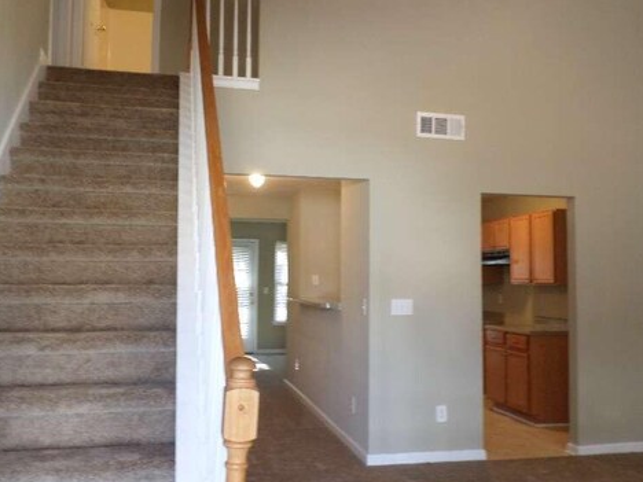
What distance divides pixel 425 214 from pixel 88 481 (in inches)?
120

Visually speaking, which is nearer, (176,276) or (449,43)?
(176,276)

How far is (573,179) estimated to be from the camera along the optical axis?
4.71 metres

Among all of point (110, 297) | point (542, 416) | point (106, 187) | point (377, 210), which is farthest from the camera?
point (542, 416)

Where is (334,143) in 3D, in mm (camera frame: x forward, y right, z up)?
(4405, 94, 701)

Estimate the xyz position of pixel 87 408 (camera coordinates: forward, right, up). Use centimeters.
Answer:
(237, -90, -65)

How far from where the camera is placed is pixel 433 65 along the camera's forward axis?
457 centimetres

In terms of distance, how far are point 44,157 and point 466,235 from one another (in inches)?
114

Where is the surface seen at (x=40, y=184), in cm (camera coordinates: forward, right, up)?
(346, -158, 32)

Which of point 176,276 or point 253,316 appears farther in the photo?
point 253,316

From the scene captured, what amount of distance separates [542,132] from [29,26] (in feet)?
12.2

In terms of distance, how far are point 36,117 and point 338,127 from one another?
2001 mm

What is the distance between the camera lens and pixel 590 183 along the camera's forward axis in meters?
4.74

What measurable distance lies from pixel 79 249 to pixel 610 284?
3.82 meters

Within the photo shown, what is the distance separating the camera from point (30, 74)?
407 centimetres

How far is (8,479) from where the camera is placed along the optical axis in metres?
2.07

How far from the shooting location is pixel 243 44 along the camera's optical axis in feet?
17.2

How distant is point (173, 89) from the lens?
4.55 metres

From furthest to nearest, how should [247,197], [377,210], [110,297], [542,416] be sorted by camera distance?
[247,197] > [542,416] > [377,210] > [110,297]

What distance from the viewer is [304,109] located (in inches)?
172

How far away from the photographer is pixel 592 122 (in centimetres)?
478

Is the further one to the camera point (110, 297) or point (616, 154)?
point (616, 154)

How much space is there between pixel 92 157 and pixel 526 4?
3.41 metres
